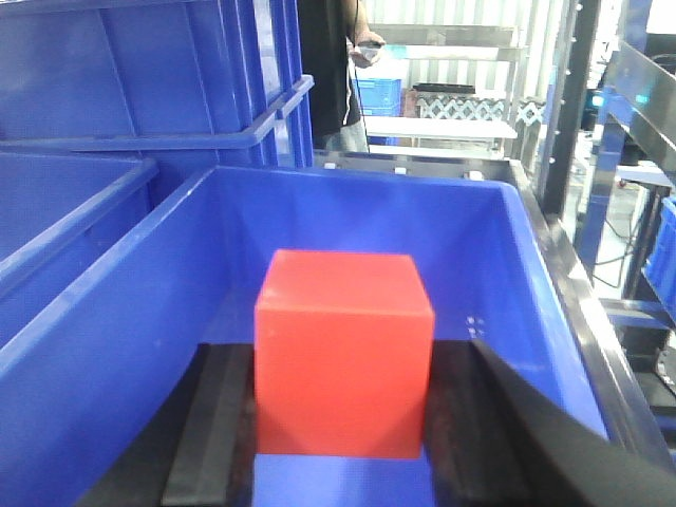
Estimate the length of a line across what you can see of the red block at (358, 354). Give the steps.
Actual size ≈ 3.6 cm
Opposite edges: (254, 351), (431, 357)
Size in the image = √((431 - 254)² + (357 - 351)²) = 177 px
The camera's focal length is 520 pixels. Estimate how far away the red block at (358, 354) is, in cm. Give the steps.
Distance = focal length × actual size / size in the image = 520 × 3.6 / 177 = 10.6 cm
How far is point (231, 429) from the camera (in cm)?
8.7
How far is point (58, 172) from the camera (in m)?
0.636
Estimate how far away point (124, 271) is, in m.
0.423
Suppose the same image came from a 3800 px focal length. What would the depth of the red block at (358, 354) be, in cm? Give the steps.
Distance = focal length × actual size / size in the image = 3800 × 3.6 / 177 = 77.3 cm
